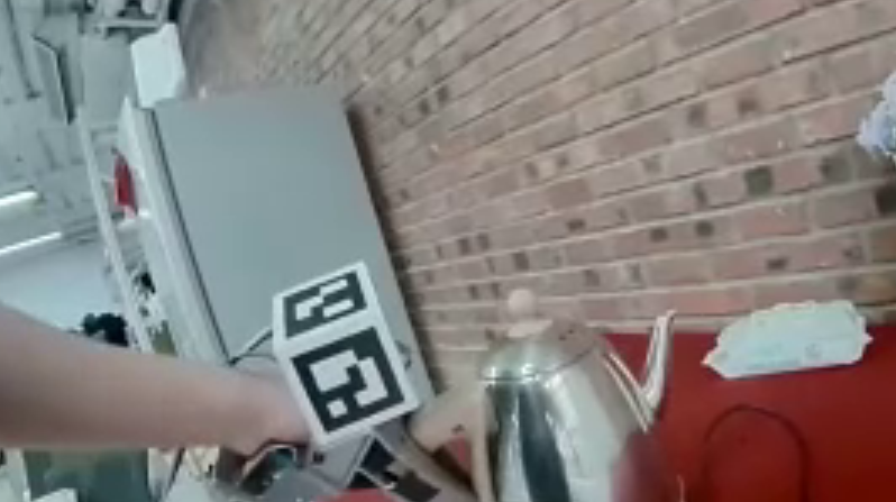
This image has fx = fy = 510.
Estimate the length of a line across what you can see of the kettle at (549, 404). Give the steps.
True size ≈ 13.3 cm
Endpoints: (477, 393), (654, 420)
Apparent size = √((654 − 477)² + (420 − 393)²) = 179 px
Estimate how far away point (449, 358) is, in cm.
143.8
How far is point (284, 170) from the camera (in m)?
1.22
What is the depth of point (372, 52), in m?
1.29
